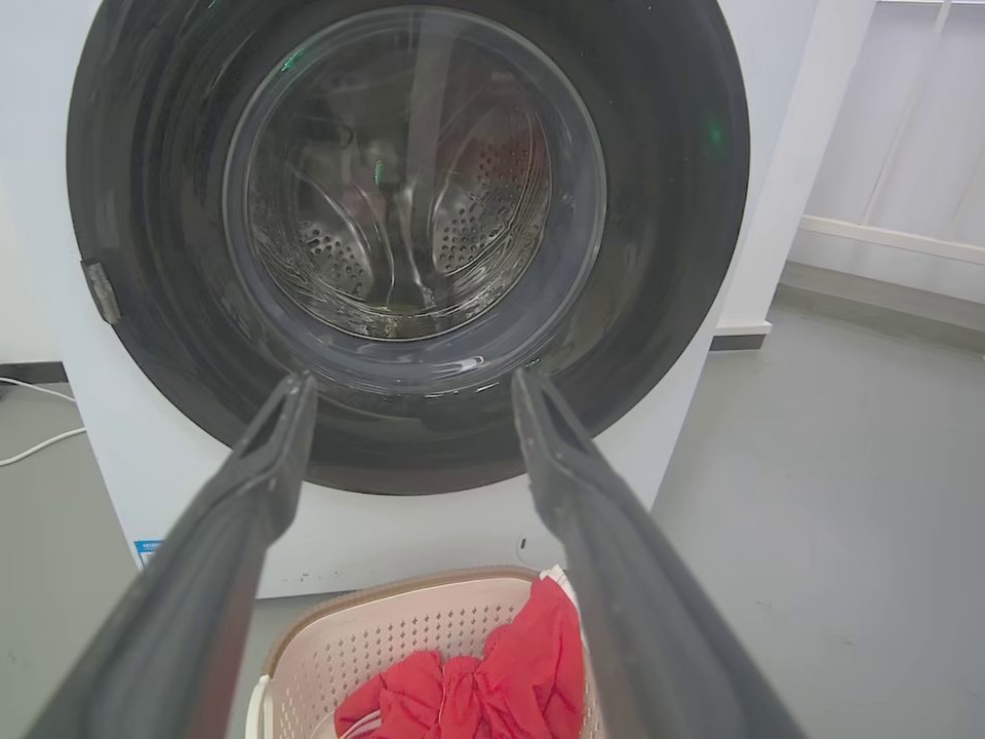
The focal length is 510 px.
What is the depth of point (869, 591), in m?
0.67
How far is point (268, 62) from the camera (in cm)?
34.2
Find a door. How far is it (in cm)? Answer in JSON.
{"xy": [161, 256], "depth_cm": 37.7}
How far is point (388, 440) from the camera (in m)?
0.47
